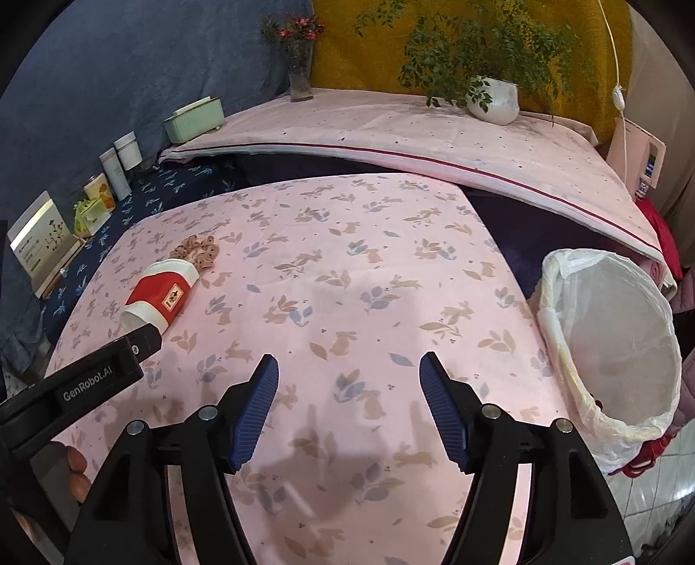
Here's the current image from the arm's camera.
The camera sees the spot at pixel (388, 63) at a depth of seven hundred seventy-one millimetres.
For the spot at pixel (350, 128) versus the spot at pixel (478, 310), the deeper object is the spot at pixel (350, 128).
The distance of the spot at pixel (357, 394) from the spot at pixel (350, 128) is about five hundred thirty-three millimetres.
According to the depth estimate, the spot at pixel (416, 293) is two hundred forty-five millimetres from the camera.
